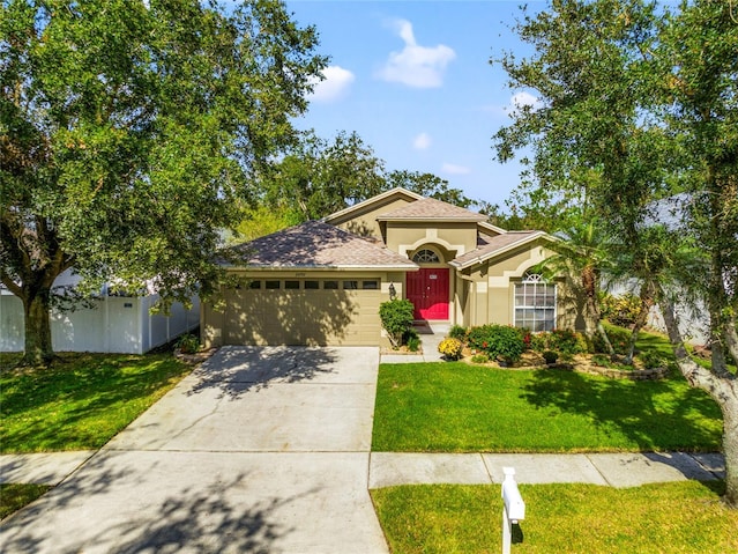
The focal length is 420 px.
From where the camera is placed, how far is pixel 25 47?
8283mm

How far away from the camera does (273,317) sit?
14.9 meters

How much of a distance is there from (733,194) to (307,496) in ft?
22.9

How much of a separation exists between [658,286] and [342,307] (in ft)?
34.3

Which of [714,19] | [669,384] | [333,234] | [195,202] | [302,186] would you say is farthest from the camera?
[302,186]

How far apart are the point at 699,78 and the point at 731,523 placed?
18.7ft

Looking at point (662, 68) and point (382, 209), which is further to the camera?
point (382, 209)

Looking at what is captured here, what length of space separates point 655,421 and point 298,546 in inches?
303

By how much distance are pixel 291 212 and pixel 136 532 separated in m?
32.7

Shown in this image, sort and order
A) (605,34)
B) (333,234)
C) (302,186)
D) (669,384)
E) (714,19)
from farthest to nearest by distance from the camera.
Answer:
(302,186)
(333,234)
(669,384)
(605,34)
(714,19)

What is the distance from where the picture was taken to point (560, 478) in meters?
6.66

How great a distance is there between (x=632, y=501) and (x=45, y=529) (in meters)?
8.11

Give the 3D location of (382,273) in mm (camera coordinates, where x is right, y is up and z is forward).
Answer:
(496, 124, 14968)

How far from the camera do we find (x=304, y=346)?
1504 centimetres

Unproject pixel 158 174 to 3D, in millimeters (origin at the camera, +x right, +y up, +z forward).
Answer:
(-3742, 1830, 7443)

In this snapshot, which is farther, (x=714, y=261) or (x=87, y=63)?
(x=87, y=63)

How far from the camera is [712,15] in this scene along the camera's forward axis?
16.1 feet

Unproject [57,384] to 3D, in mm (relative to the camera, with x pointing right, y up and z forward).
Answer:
(-8176, -2816, 10964)

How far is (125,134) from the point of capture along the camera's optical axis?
7670mm

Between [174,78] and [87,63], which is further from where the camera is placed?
[174,78]

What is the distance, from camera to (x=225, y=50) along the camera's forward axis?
1255cm

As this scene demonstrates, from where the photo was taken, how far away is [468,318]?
16.4 meters

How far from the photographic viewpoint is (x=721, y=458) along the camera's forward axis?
7296mm
